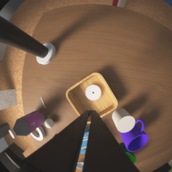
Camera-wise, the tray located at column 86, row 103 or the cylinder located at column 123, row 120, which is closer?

The cylinder.

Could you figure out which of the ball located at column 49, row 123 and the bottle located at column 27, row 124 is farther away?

The ball.

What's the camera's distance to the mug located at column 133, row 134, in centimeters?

~17.1 cm.

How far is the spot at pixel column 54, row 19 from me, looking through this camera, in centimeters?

~26.4 cm.

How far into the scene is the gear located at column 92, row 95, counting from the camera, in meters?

~0.240 m.

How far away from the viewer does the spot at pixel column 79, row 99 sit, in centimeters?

~25.7 cm.

